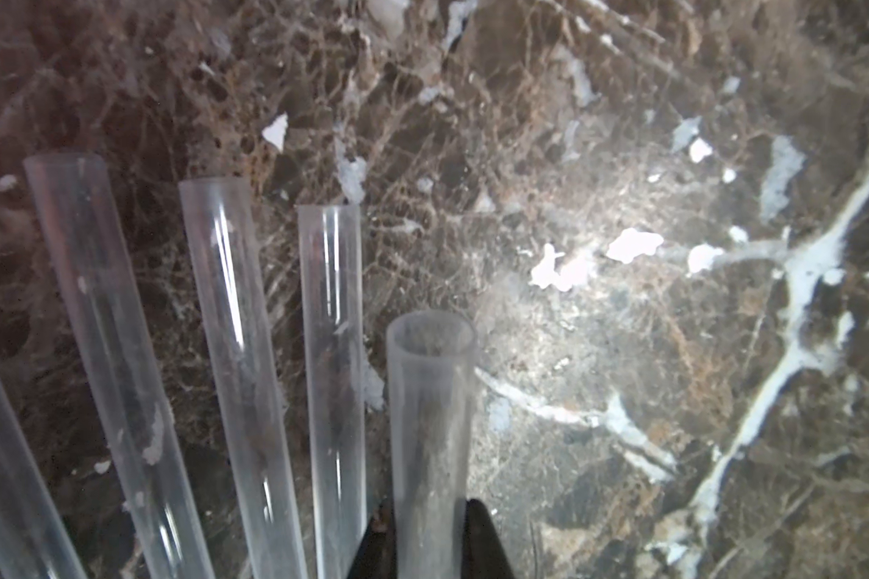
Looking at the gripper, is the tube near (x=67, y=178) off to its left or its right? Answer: Pretty sure it's left.
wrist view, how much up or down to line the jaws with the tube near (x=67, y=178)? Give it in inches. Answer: Go 2.5in up.
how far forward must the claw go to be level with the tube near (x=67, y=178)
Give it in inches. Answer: Around 1.7in to go.
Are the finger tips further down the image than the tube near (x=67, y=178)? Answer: Yes.
